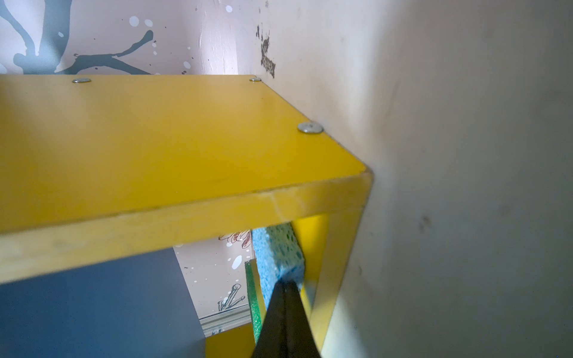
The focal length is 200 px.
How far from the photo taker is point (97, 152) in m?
0.062

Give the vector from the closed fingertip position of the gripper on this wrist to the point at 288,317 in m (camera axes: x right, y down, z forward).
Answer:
(0.002, -0.004, -0.024)

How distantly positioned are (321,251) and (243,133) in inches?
2.03

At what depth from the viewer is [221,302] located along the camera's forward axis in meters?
0.766

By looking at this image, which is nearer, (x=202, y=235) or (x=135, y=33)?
(x=202, y=235)

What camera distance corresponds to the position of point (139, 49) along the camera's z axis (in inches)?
13.62

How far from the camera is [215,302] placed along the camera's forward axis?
2.478ft

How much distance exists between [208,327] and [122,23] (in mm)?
891

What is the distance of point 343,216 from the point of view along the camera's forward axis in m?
0.066

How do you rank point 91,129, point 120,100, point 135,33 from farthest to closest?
1. point 135,33
2. point 120,100
3. point 91,129

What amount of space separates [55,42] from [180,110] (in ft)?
1.326

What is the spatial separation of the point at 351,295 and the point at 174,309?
11.47 inches

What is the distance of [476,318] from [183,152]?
0.082 metres

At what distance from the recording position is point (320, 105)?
85 mm

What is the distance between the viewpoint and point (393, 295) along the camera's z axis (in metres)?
0.060

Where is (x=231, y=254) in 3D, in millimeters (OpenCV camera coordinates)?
(-174, 242, 653)

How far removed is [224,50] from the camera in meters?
0.378

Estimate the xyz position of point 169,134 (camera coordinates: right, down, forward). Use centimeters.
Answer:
(-4.4, -1.4, 7.7)

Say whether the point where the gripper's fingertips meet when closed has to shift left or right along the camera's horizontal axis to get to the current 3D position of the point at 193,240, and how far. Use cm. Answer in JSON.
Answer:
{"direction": "left", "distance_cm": 2.2}

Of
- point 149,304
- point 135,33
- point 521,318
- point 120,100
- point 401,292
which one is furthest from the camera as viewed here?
point 135,33

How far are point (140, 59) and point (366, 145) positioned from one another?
1.449ft

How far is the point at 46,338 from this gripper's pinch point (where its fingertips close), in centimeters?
12.4

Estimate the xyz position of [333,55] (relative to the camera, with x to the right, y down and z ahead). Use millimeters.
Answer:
(17, -40, 72)

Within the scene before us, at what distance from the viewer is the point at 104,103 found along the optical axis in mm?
107

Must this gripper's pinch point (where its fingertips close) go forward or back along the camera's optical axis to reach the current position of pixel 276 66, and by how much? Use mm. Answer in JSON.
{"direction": "forward", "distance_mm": 43}

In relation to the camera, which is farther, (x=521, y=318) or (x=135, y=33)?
(x=135, y=33)

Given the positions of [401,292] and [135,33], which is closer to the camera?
[401,292]
